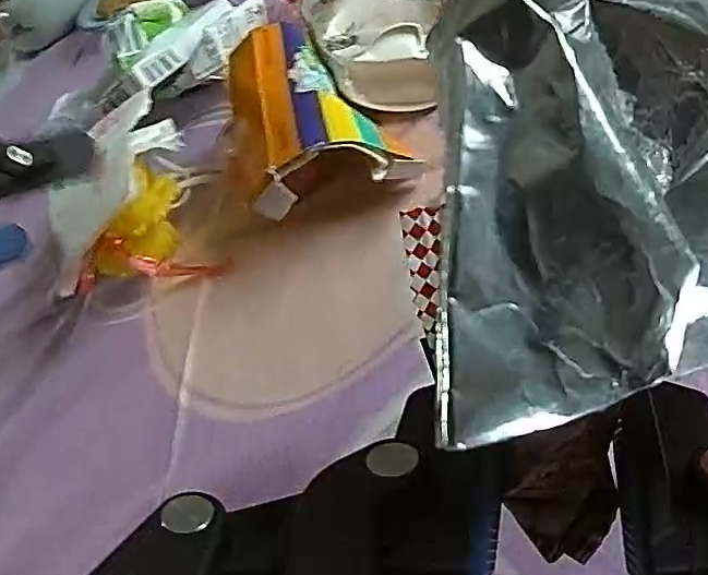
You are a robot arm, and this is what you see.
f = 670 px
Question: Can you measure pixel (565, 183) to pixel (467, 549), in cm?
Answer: 4.3 centimetres

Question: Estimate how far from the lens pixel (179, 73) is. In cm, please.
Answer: 36.1 centimetres

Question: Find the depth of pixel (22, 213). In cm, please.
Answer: 42.9 centimetres

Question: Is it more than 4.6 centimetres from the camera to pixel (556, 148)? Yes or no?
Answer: yes

